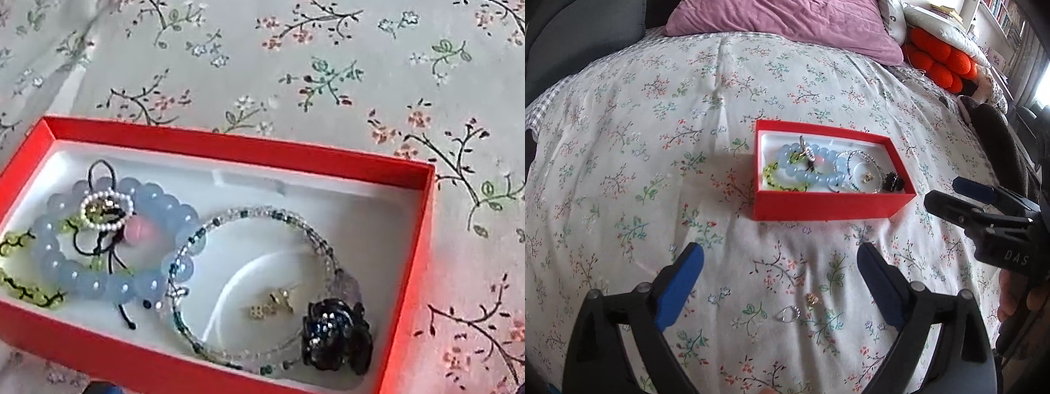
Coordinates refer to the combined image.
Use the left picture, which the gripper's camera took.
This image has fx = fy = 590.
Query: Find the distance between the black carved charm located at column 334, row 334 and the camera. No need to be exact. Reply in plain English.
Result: The distance from the camera to the black carved charm located at column 334, row 334 is 18 centimetres.
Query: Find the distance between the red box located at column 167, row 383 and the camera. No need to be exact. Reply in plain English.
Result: The distance from the camera to the red box located at column 167, row 383 is 20 centimetres.
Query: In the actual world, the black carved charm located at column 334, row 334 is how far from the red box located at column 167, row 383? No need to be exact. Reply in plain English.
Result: distance from the black carved charm located at column 334, row 334 to the red box located at column 167, row 383 is roughly 6 centimetres
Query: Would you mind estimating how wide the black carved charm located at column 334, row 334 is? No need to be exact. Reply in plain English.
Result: A gripper closing on the black carved charm located at column 334, row 334 needs an opening of about 2 centimetres.
